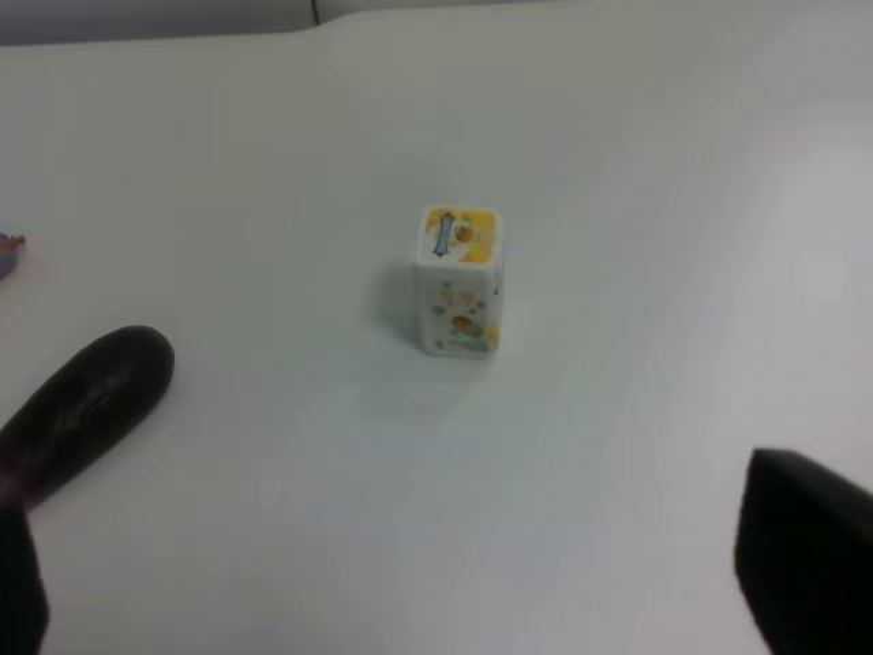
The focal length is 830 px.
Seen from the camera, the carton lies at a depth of 0.383 m.
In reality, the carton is 0.041 m wide.
